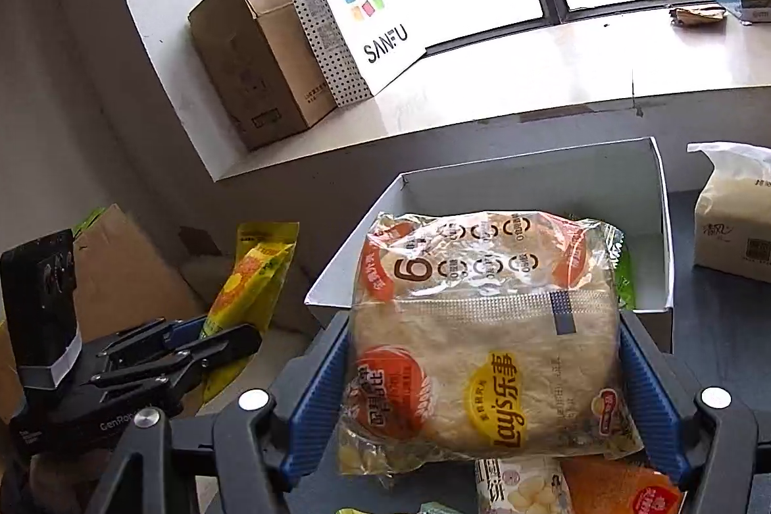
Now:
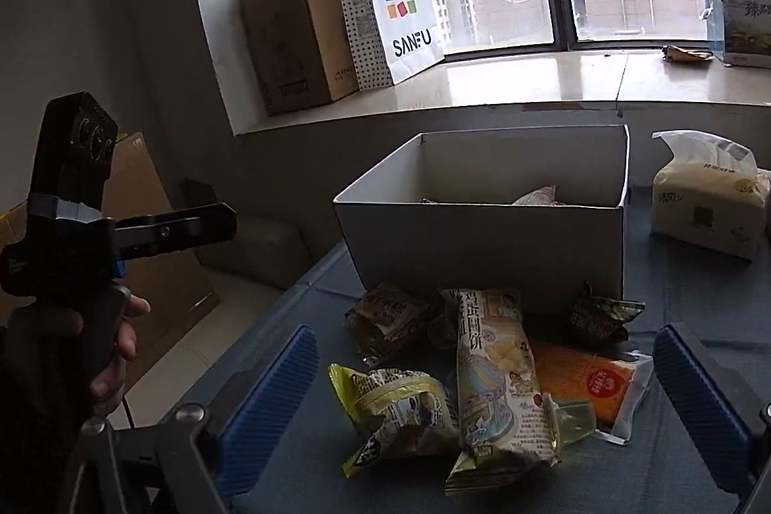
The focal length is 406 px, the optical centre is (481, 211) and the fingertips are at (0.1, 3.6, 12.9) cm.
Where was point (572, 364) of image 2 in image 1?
[615, 481]
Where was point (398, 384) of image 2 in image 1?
out of view
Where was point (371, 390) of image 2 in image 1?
out of view
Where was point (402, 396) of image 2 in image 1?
out of view
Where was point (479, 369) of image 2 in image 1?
out of view
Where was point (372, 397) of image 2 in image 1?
out of view
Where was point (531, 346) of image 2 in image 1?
[565, 473]
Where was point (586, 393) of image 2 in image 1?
out of view
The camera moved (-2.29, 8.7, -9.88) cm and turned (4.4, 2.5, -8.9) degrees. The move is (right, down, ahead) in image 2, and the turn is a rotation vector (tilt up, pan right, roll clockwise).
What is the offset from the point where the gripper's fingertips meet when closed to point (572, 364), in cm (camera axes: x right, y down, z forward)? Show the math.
Same point in image 1: (615, 481)
Lens distortion: too large to triangulate
Depth ≈ 30.6 cm
Right of the camera ≈ 7.4 cm
Down from the camera ≈ 12.4 cm
Offset = (right, down, depth) - fingertips = (7.4, 12.4, 30.6) - (0.1, 3.6, 12.9) = (7.3, 8.8, 17.7) cm
Between the fingers? no
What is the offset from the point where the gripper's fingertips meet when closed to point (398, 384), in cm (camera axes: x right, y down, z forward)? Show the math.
Same point in image 1: out of view, so can't triangulate
Depth ≈ 26.7 cm
Right of the camera ≈ -5.9 cm
Down from the camera ≈ 12.4 cm
Offset = (right, down, depth) - fingertips = (-5.9, 12.4, 26.7) - (0.1, 3.6, 12.9) = (-6.0, 8.8, 13.8) cm
Between the fingers? no
